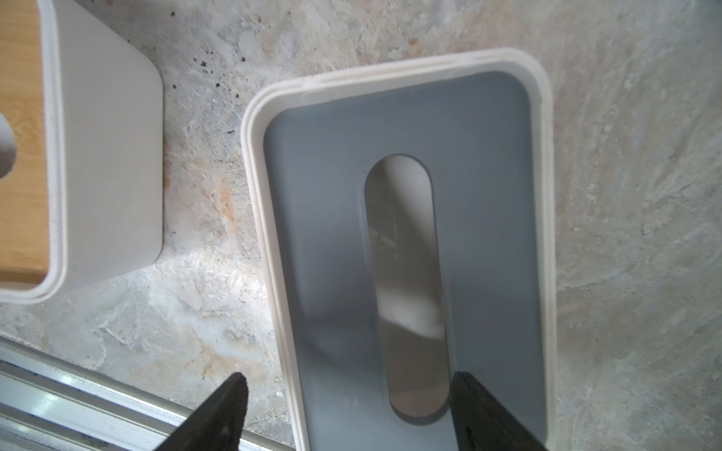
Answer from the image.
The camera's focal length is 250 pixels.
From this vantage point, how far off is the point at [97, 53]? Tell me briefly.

The depth is 11.6 cm.

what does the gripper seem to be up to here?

it looks like it's lining up over the grey-topped white box, maybe to grab it.

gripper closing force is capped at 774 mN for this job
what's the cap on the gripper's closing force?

it's capped at 774 mN.

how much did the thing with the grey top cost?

can't tell from the photo

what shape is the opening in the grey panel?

it's a long slot with rounded ends.

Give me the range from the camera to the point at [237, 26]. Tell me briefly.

Estimated at 15.1 cm.

